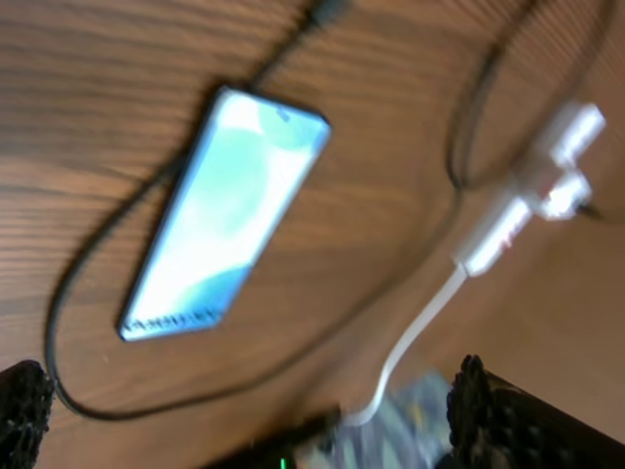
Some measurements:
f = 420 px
How much space is there between your fingertips and the phone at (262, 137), in cm? Leave out the unit.
13.2
